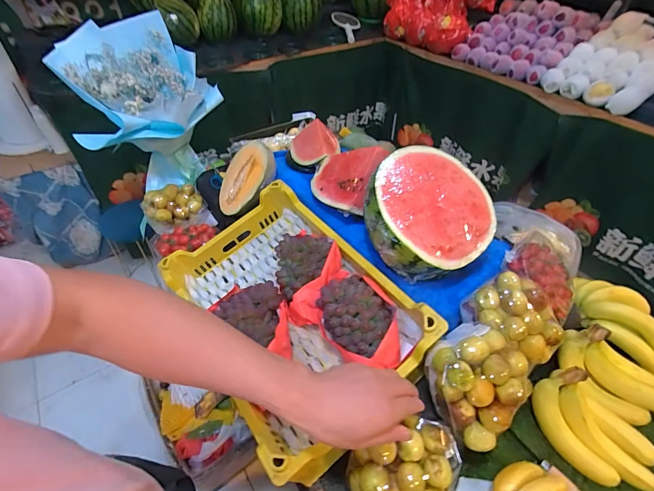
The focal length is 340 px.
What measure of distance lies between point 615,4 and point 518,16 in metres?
0.42

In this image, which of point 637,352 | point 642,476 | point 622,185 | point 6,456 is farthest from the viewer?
point 622,185

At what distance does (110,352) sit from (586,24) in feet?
7.07

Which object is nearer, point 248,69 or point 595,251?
point 595,251

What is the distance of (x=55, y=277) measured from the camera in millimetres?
295

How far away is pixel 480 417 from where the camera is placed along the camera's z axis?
46.2 centimetres

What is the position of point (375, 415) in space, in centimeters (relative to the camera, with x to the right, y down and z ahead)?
(5.0, 17.4, 35.2)

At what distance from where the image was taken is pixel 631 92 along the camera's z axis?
1333 millimetres

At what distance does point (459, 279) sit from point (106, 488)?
560 mm

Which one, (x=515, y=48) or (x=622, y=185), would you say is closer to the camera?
(x=622, y=185)

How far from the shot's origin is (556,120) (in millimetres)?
1494

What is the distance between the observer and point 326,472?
536 mm

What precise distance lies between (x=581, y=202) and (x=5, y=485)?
1939 millimetres

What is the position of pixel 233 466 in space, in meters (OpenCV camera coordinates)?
(-0.315, 0.747, 1.160)

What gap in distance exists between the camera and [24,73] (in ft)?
5.08

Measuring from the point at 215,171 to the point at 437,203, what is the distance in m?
0.70

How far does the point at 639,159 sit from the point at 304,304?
153.4 cm

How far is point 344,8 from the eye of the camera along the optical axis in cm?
222.7

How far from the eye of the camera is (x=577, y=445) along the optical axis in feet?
1.79

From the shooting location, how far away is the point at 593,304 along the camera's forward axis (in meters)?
0.69

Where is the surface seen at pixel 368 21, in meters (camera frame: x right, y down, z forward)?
(0.267, -1.438, 2.208)

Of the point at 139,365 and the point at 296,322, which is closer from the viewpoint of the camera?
the point at 139,365

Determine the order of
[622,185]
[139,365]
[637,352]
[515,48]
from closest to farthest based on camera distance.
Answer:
[139,365] → [637,352] → [622,185] → [515,48]
